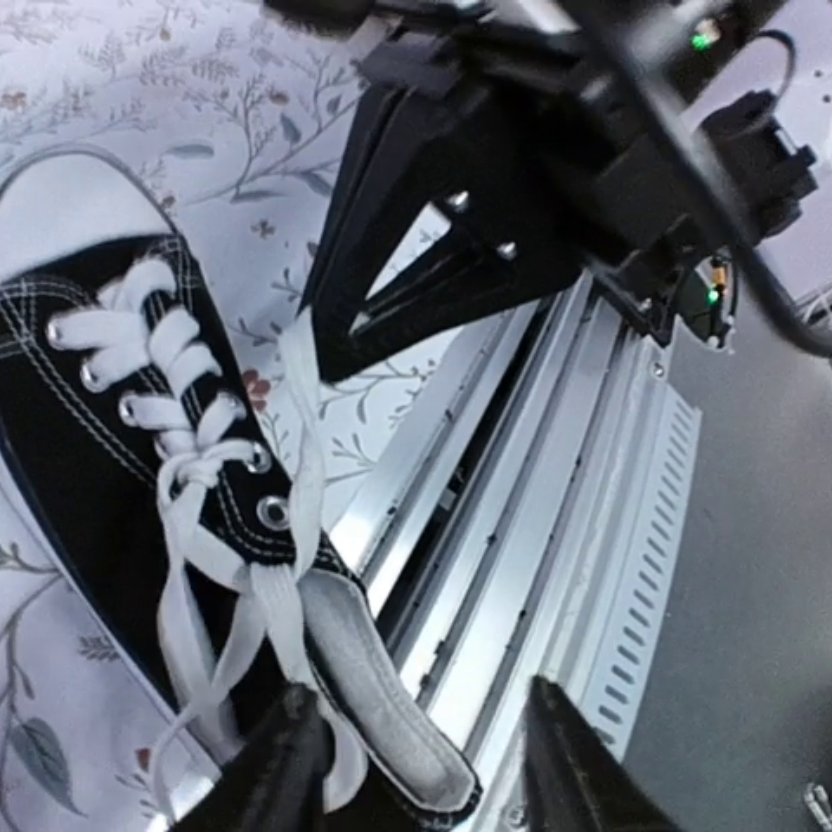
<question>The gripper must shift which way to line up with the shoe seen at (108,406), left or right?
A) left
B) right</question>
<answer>A</answer>
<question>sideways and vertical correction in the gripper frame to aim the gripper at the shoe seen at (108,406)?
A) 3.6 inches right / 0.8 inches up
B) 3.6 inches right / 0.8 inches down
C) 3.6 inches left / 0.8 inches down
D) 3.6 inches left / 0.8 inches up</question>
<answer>D</answer>
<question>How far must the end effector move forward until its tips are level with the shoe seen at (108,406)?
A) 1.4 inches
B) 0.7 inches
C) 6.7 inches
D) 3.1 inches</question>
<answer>D</answer>
